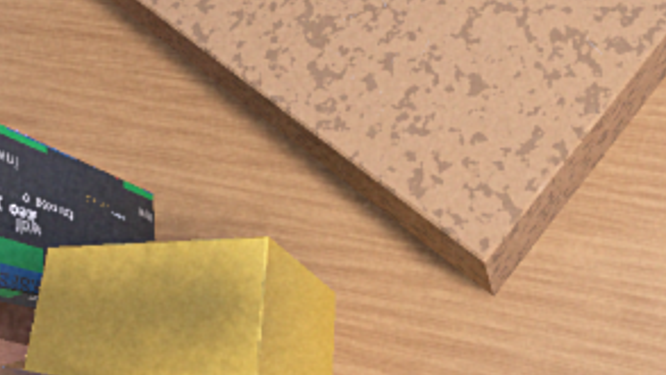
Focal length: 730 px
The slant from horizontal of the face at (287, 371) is 90°.
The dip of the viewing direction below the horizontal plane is 65°.
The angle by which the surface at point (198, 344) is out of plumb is 90°.
